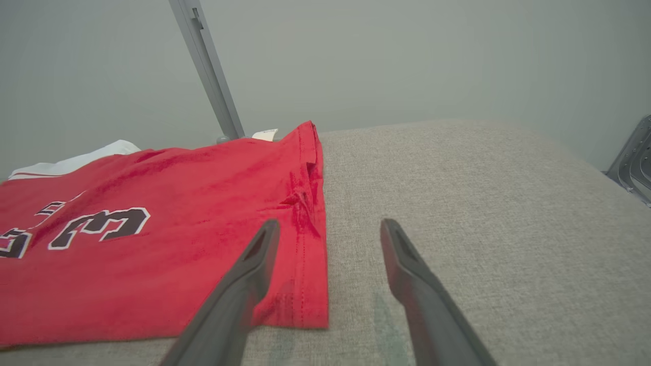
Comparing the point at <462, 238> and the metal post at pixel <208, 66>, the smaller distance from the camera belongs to the point at <462, 238>.
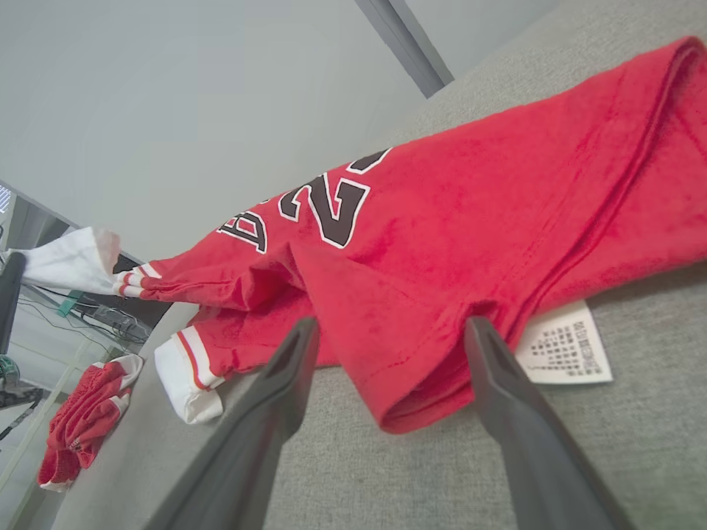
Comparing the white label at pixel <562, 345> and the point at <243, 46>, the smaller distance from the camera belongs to the white label at pixel <562, 345>.
